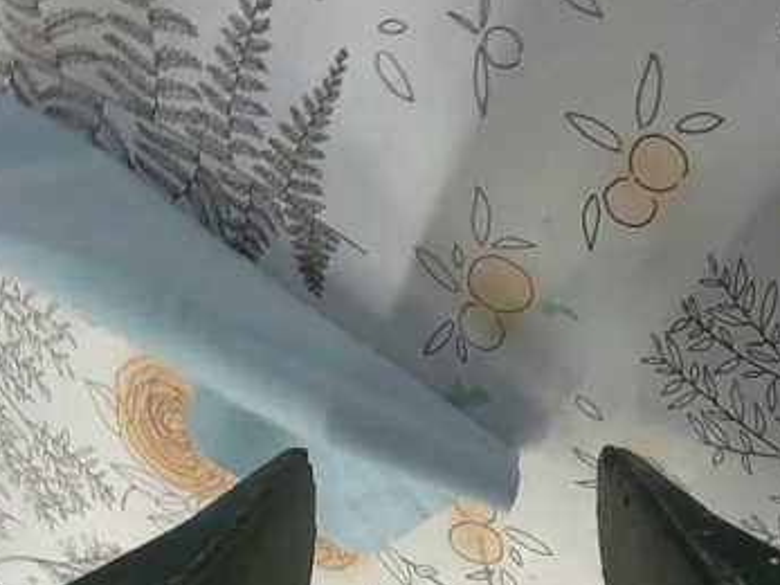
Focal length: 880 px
Check whether the end effector's approach axis comes within 4.1 cm of the light blue cloth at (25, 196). no
Along the approach direction, how far must the gripper still advance to reach the light blue cloth, in cm? Tell me briefly. 5.0 cm in the pointing direction.
